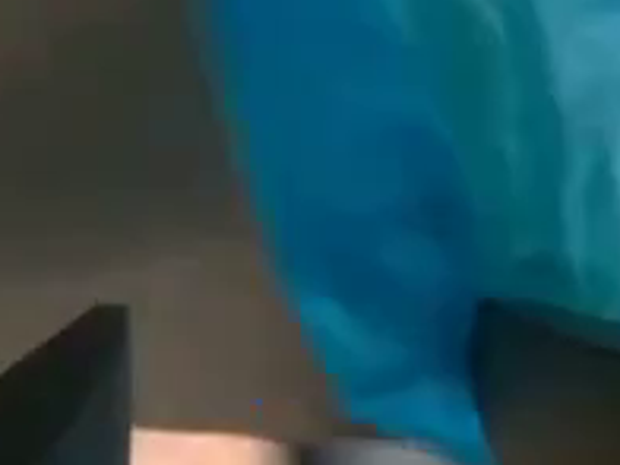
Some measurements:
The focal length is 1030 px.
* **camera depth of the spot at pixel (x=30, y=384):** 3.3 in
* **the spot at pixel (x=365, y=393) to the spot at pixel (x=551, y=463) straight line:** 1.3 in
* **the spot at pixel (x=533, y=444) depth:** 3.8 in
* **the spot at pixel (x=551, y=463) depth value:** 3.6 in
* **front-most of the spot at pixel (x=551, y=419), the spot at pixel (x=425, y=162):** the spot at pixel (x=551, y=419)
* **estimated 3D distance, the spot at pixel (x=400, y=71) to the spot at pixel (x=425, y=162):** 0.4 in
